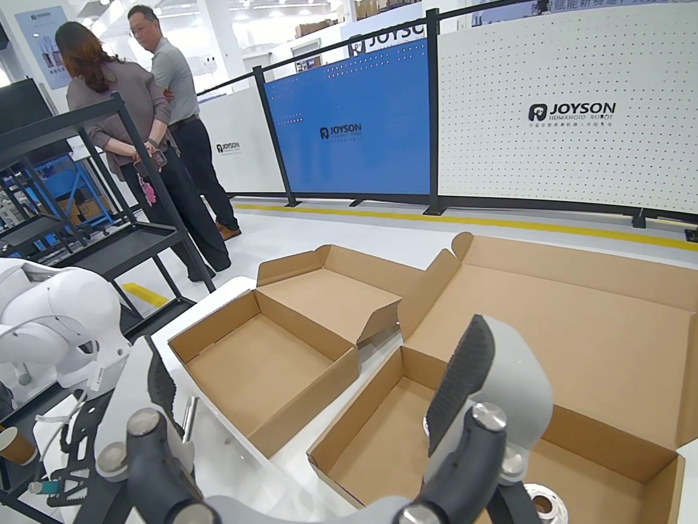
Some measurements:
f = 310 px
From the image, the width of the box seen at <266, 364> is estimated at 214 mm.
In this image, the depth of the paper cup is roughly 661 mm.
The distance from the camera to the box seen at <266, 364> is 561 mm.
